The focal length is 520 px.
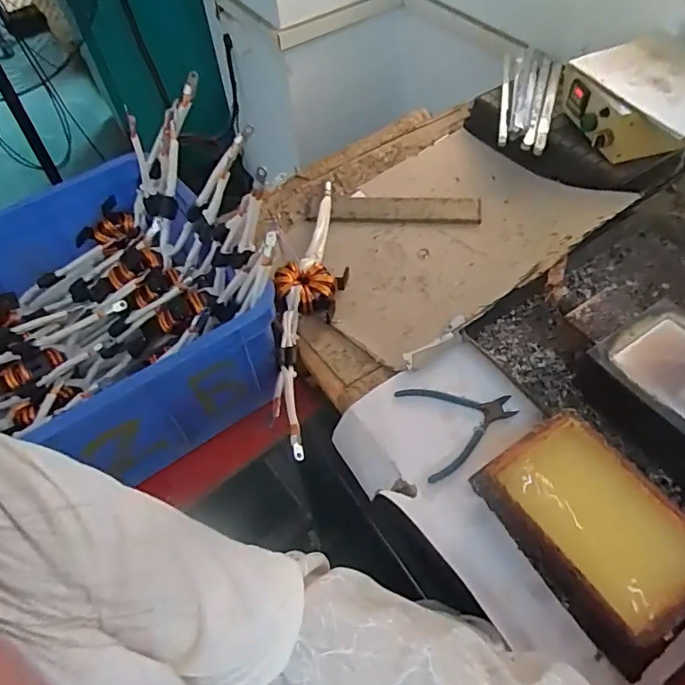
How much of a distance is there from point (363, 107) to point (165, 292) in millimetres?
1039

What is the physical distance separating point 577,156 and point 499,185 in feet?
0.44

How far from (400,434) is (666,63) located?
74.2cm

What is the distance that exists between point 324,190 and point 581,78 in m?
0.47

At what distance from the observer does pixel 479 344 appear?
70.9 cm

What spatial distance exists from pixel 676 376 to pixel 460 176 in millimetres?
538

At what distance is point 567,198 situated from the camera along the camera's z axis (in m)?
0.86

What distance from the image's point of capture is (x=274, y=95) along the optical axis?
5.008 feet

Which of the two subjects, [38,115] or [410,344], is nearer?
[410,344]

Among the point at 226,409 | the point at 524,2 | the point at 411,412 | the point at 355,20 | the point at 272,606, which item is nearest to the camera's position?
the point at 272,606

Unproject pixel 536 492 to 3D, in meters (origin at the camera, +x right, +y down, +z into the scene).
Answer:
(0.196, 0.152, 0.527)

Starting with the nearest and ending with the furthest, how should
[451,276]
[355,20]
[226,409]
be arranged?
[226,409], [451,276], [355,20]

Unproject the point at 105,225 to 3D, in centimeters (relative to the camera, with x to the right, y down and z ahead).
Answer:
(-37.5, -18.6, 82.4)

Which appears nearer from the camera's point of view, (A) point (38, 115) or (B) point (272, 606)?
(B) point (272, 606)

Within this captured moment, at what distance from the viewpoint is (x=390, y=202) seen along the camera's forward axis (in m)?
0.92

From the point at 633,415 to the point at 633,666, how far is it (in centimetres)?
27.3

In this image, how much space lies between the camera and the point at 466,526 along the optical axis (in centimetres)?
57.3

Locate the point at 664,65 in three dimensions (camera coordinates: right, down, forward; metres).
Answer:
(0.516, -0.445, 0.836)

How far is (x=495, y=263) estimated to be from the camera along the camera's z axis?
81.9cm

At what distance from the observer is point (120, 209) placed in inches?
33.51

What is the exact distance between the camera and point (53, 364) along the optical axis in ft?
2.35

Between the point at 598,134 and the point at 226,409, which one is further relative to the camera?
the point at 598,134

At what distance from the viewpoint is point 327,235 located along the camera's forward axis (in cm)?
90.1
